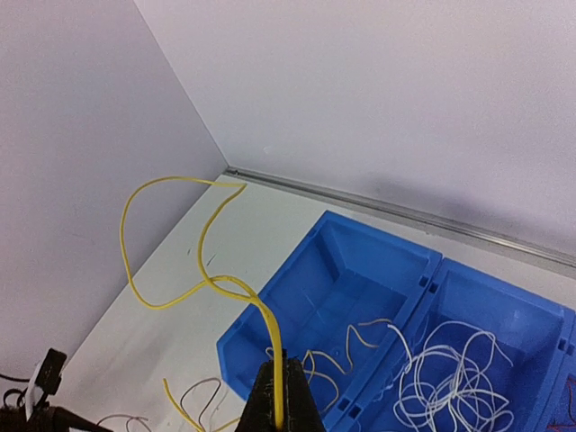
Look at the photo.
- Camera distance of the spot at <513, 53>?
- Approximately 8 inches
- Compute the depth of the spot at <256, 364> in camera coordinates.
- Approximately 14 inches
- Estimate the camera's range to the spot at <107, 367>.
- Approximately 18 inches
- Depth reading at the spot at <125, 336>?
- Approximately 19 inches
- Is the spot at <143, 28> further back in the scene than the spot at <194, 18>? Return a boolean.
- True
